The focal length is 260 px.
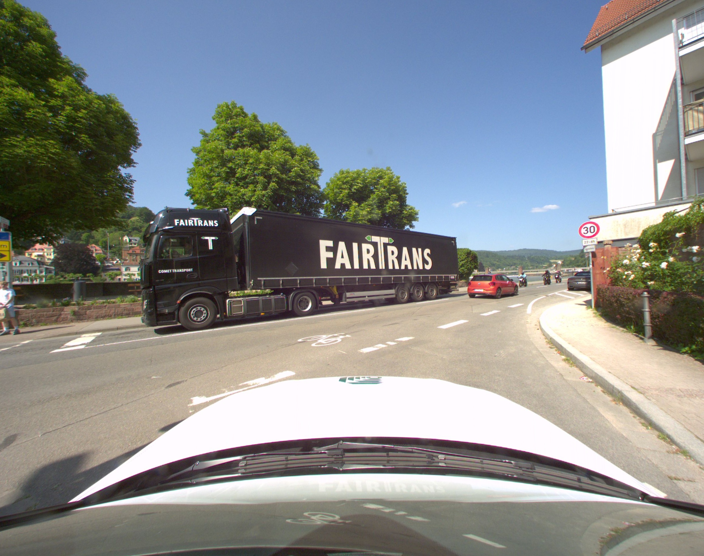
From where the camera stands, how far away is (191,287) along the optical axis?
8169 mm

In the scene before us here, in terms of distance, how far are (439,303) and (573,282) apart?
12260mm

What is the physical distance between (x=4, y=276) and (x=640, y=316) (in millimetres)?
19181

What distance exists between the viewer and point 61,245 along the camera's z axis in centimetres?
1654

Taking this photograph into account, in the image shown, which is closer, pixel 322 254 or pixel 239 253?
pixel 239 253

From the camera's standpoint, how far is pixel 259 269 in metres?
9.50

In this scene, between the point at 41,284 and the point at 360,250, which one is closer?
the point at 360,250

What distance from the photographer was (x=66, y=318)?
34.9ft

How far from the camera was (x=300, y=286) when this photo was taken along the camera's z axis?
1043 centimetres

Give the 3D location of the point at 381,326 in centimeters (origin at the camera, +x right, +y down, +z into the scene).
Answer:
(73, 145, 778)

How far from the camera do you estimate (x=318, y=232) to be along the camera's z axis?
438 inches

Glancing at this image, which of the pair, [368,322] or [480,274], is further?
[480,274]

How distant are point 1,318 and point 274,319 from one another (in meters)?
8.58

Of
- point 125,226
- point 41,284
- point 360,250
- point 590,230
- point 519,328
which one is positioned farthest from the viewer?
point 41,284

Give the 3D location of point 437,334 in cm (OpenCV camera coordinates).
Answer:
(203, 145, 667)

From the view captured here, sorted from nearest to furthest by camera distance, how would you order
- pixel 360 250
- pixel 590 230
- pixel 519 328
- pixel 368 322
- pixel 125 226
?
1. pixel 519 328
2. pixel 368 322
3. pixel 590 230
4. pixel 360 250
5. pixel 125 226

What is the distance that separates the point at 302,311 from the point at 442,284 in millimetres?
10464

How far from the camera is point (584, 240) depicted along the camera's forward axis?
928 centimetres

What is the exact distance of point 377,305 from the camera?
535 inches

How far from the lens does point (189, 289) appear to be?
8.16 meters

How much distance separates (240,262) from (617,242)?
13504 millimetres

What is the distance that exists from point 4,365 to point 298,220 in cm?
810

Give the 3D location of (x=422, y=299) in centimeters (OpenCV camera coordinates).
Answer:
(406, 144, 1629)
